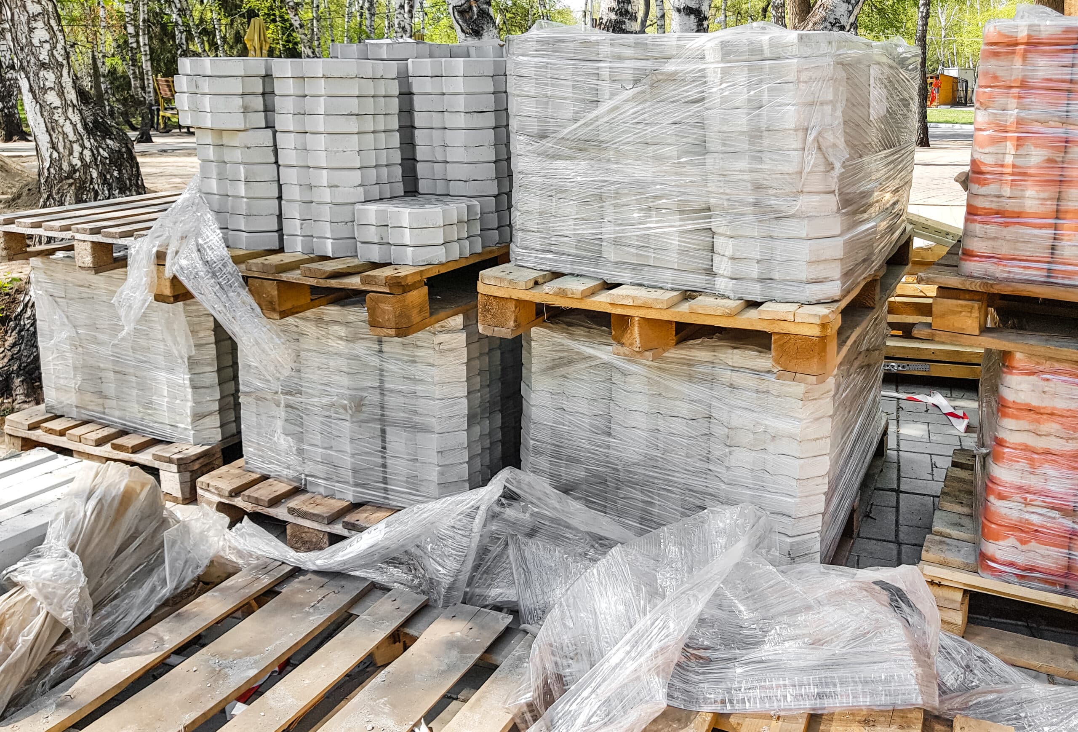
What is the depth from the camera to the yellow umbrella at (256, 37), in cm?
512.9
